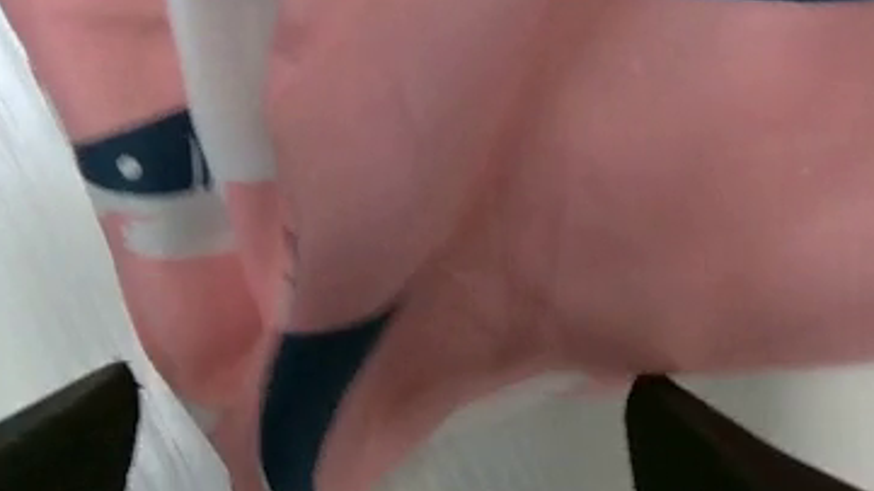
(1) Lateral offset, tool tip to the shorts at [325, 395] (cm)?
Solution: left: 0.8
